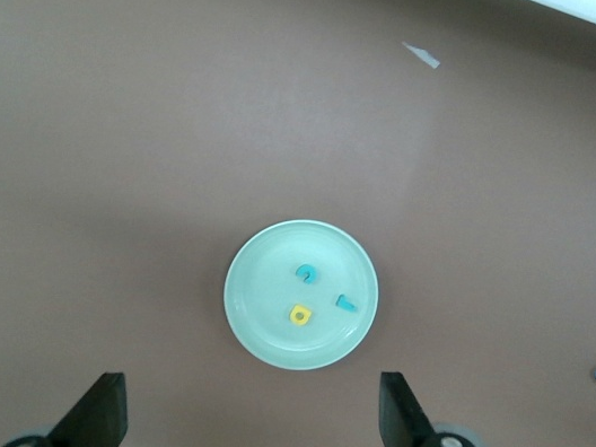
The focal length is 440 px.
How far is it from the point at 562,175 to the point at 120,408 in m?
0.62

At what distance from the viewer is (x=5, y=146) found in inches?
21.22

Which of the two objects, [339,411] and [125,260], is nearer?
[125,260]

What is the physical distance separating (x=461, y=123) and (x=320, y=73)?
0.643 ft

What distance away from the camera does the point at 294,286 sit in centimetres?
57.9

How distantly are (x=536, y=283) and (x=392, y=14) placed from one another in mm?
410

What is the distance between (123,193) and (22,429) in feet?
1.17

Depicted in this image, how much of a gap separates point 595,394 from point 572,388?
34 mm

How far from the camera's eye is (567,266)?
2.003ft

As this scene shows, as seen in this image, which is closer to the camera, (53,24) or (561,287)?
(53,24)

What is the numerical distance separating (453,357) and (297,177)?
1.079ft

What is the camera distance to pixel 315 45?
55.3 cm

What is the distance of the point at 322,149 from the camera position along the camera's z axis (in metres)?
0.57

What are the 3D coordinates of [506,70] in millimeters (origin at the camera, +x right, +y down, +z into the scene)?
(271, -200, 575)

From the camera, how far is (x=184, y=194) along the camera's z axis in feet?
1.84

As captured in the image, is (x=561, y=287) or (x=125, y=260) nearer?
(x=125, y=260)

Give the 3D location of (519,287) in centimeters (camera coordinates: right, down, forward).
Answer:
(30.3, 8.7, 60.9)

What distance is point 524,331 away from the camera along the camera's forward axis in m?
0.62

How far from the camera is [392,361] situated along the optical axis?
23.96 inches

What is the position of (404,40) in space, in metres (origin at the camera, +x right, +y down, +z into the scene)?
(0.136, -0.235, 0.560)

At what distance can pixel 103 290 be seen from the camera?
0.57 m
